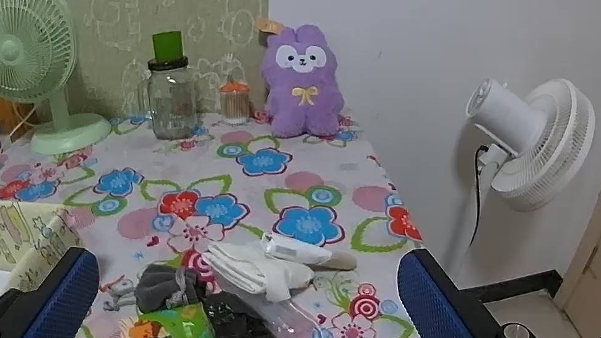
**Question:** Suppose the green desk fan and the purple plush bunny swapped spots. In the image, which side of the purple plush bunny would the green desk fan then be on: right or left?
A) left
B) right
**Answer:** B) right

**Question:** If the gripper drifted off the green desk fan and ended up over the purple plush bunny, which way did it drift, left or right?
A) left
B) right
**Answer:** B) right

